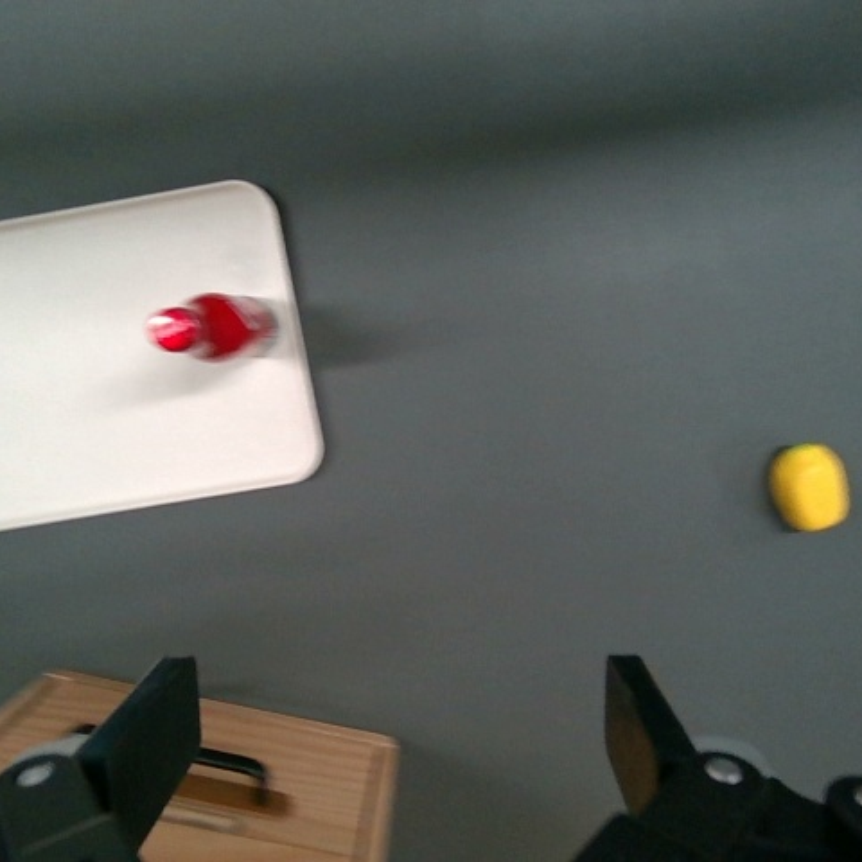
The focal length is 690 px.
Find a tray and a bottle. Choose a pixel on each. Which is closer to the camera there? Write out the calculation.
Tray: at (36, 378), depth ≈ 61.9 cm
Bottle: at (214, 329), depth ≈ 47.4 cm
Comparison: 47.4 < 61.9
Closer to the camera: bottle
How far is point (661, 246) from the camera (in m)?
0.603
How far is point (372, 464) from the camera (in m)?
0.632
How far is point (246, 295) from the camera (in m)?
0.608
